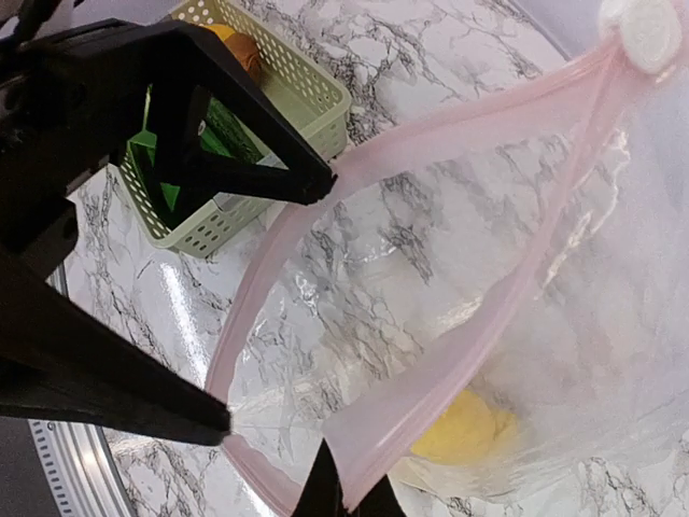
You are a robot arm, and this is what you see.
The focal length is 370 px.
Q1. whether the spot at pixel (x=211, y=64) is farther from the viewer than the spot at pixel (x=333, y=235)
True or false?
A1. false

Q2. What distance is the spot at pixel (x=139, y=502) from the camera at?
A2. 0.301 m

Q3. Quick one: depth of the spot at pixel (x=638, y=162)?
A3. 0.335 m

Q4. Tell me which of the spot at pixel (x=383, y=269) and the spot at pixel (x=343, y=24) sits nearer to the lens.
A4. the spot at pixel (x=383, y=269)

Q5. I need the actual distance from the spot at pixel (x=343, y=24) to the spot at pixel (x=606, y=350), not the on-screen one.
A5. 0.493 m

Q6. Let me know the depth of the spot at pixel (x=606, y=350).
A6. 0.292 m

